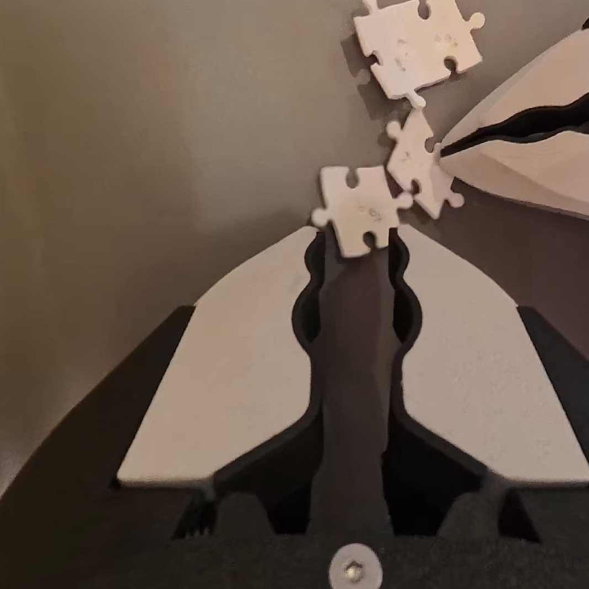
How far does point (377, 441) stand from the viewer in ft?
0.51

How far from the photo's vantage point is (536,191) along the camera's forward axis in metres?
0.13

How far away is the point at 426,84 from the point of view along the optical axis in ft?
0.50

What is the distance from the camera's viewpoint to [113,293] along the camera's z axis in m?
0.13

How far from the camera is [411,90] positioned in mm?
150

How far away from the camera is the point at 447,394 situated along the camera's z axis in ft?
0.24

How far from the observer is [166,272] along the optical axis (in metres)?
0.14

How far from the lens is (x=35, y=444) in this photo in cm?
12.8

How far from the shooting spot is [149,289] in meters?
0.13

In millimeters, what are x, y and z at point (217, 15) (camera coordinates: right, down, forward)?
(-22, -86, 135)

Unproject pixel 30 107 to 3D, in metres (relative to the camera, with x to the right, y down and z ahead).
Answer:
(-0.067, -0.049, 0.124)

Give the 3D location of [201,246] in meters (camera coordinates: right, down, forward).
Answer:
(-0.026, -0.015, 0.137)
